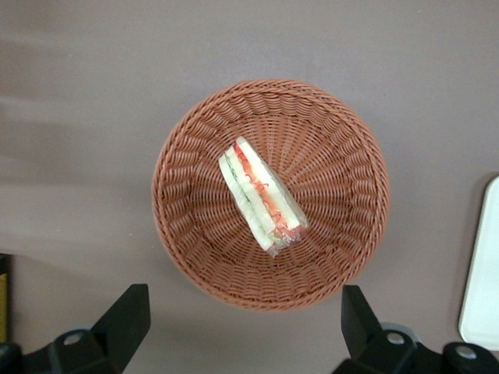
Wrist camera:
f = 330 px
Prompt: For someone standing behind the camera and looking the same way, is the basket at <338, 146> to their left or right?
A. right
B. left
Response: A.

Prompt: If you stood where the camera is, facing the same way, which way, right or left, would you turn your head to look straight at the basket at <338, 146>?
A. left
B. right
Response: B.

